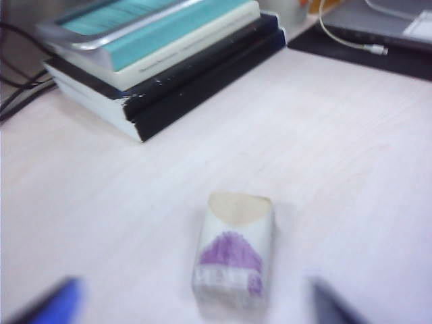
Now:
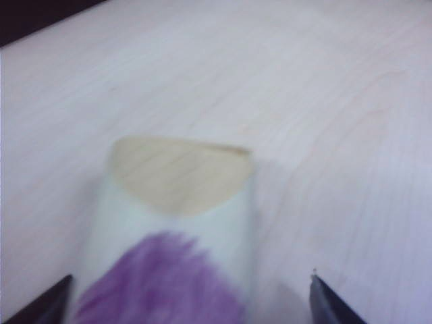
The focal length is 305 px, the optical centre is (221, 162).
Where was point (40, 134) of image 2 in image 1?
[172, 188]
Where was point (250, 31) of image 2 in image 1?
[288, 119]
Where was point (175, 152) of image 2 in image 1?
[236, 199]
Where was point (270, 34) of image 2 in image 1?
[300, 121]
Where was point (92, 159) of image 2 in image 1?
[197, 201]
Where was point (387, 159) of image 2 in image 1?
[362, 203]
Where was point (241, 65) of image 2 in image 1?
[279, 144]
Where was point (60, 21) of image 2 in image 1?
[176, 120]
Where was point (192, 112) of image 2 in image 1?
[248, 174]
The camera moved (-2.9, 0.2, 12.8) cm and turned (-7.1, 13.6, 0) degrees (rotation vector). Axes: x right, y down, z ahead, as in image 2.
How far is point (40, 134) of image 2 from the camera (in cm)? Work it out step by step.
Match in image 1: (172, 188)
Lens distortion: small
Corrected for the turn = (172, 188) rotated by (7.1, -13.6, 0) degrees = (93, 150)
Parallax in x = 93 - 40 = 53 px
Pixels from centre = 93 - 221 = -128 px
Depth = (focal length * move right - pixels from centre * move ahead) / parallax = (305 * (-2.9) - (-128) * 12.8) / 53 = (-884.5 - (-1638.4)) / 53 = 753.9 / 53 = 14.2 cm
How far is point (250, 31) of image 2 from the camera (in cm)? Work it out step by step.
Match in image 1: (288, 119)
Lens distortion: small
Corrected for the turn = (288, 119) rotated by (7.1, -13.6, 0) degrees = (215, 81)
Parallax in y = 81 - 31 = 50 px
Pixels from centre = 81 - 162 = -81 px
Depth = (focal length * move down - pixels from centre * move ahead) / parallax = (305 * 0.2 - (-81) * 12.8) / 50 = (61 - (-1036.8)) / 50 = 1097.8 / 50 = 22.0 cm
